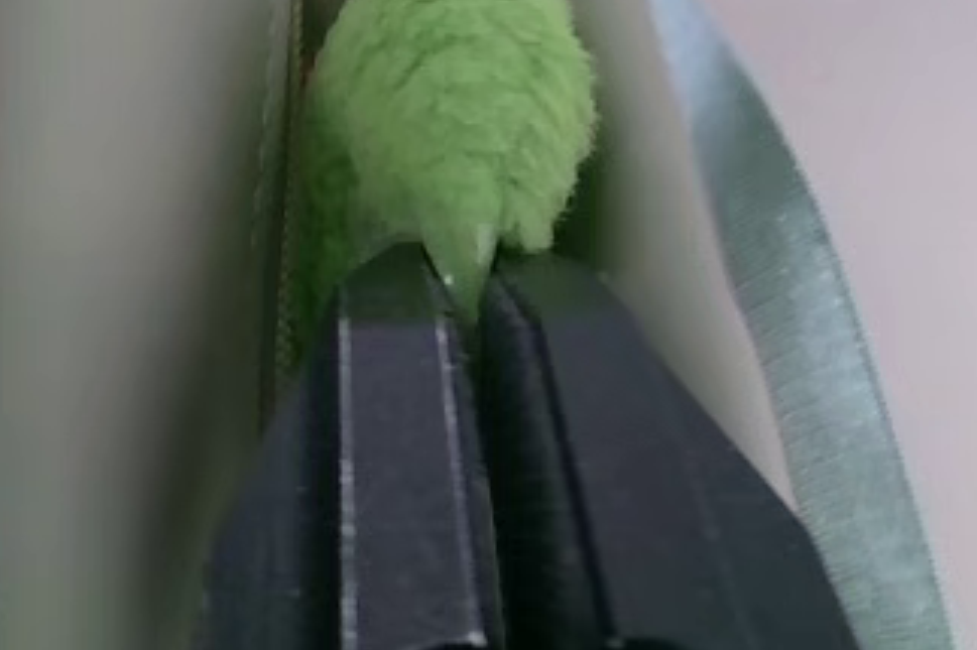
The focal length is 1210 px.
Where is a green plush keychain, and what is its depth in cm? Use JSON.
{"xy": [446, 116], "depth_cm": 9.1}
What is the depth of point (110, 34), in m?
0.102
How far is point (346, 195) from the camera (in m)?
0.099
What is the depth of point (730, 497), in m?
0.064
